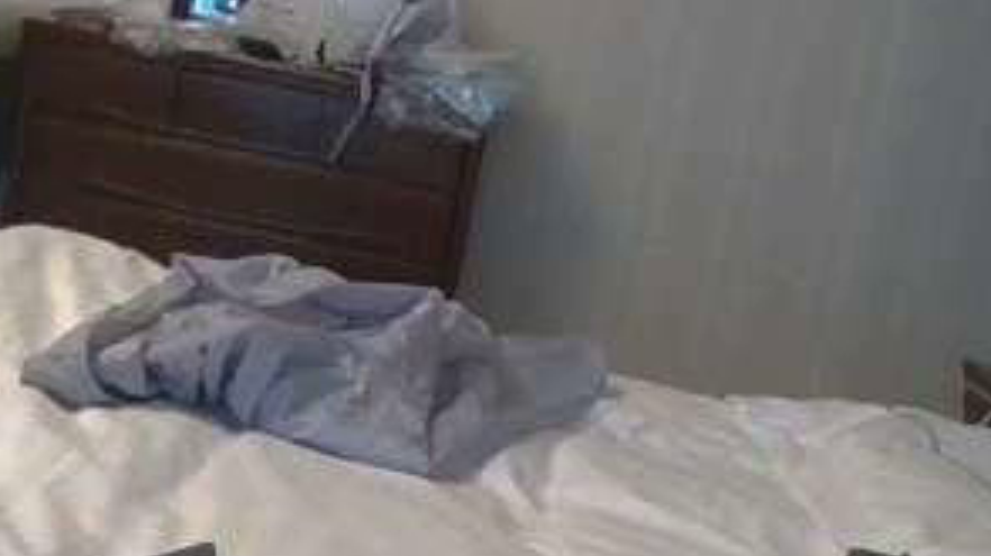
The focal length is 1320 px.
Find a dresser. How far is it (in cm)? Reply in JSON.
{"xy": [163, 156], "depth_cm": 322.8}
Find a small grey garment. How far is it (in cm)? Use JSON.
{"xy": [382, 375], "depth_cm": 123.9}
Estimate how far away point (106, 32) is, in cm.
324.1
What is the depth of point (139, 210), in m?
3.253
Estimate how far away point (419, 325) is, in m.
1.330
